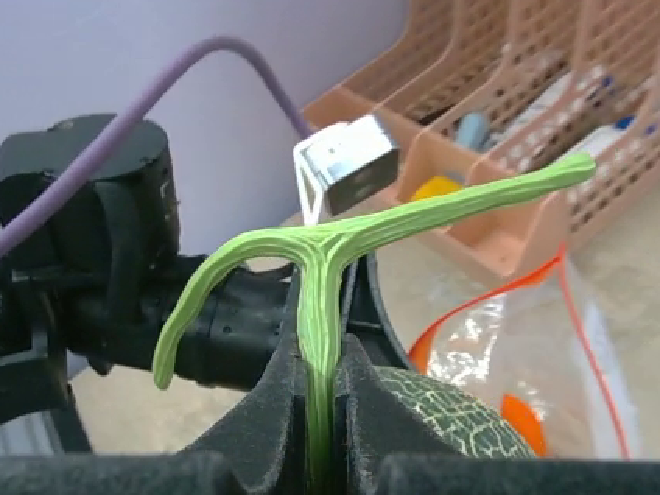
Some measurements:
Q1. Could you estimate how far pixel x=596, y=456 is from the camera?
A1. 42.6cm

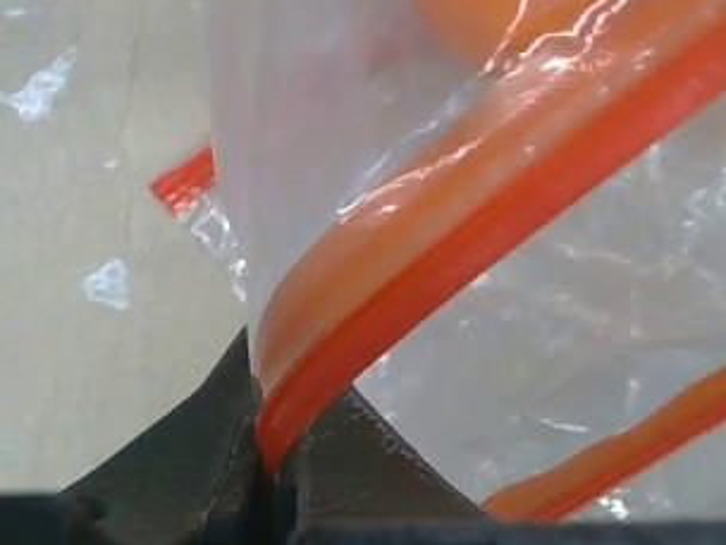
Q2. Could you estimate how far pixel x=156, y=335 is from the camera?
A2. 32.5cm

